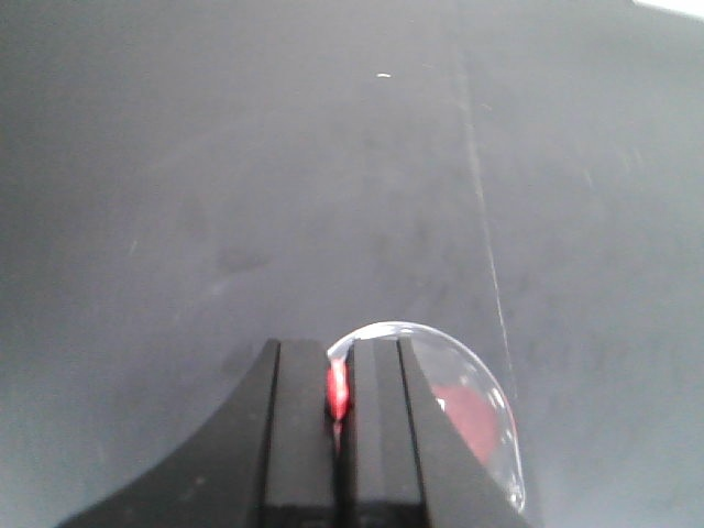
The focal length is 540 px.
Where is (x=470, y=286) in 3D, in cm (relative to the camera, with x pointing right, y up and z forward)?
(6.1, -2.2, 25.6)

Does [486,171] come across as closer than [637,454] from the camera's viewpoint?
No

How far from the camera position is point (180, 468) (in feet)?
0.23

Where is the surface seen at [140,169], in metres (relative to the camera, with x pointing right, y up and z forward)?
(-0.094, 0.033, 0.254)

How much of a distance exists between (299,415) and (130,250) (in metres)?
0.17

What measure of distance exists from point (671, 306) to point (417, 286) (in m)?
0.13

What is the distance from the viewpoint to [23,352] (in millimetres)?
205

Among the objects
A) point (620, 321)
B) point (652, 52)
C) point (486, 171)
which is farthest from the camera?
point (652, 52)

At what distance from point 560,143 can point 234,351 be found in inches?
8.72

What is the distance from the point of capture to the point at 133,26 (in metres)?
0.30

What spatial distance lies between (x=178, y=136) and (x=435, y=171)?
0.13 m

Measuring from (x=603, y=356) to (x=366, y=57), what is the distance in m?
0.21

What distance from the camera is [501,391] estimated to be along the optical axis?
232mm

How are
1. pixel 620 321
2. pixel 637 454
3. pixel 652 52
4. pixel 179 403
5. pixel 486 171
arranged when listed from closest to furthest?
pixel 179 403 < pixel 637 454 < pixel 620 321 < pixel 486 171 < pixel 652 52

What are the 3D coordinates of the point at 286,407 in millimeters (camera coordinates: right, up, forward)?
(-9, -28, 91)

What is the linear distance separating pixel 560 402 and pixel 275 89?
21.0cm

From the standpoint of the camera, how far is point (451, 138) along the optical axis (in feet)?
1.00

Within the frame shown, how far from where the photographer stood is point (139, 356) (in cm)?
21.1

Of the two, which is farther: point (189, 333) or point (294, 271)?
point (294, 271)

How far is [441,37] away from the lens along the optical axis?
34.7 centimetres

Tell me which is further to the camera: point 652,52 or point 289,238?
point 652,52

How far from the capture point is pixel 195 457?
73 millimetres

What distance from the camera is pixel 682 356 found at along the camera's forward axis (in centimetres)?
25.7
